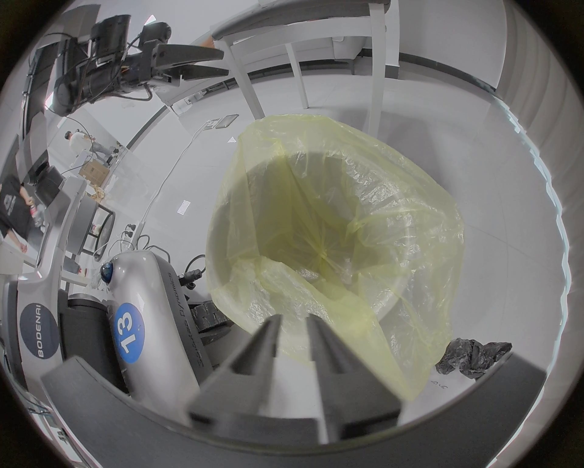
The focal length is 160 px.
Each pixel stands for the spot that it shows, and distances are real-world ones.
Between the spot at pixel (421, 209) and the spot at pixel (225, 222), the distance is 20.9 centimetres.
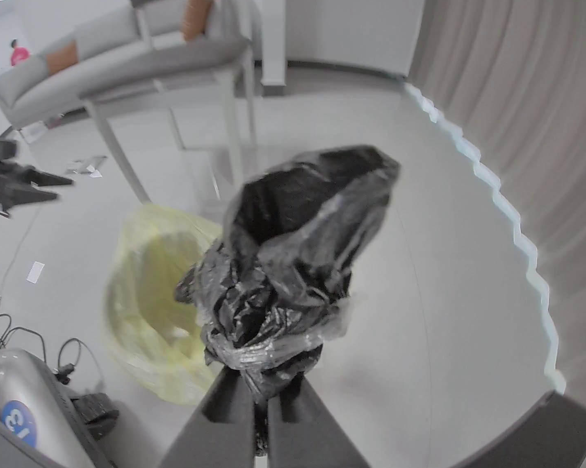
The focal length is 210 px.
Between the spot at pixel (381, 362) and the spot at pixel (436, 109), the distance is 168.3 centimetres.
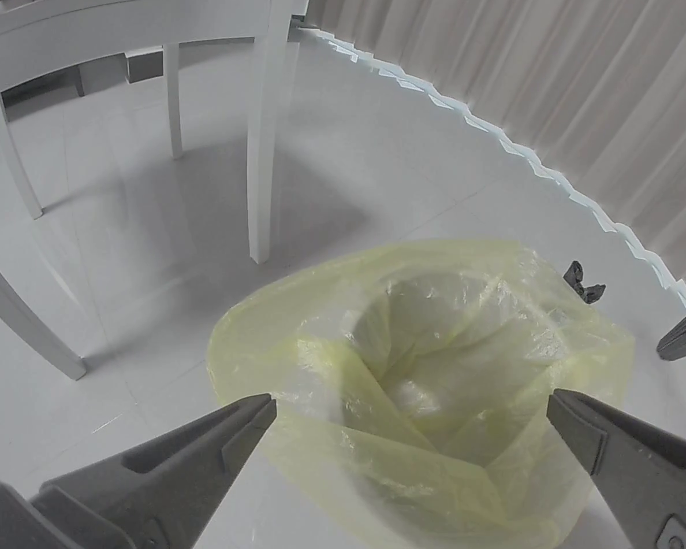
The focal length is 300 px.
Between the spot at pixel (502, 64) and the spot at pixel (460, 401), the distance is 135.3 centimetres.
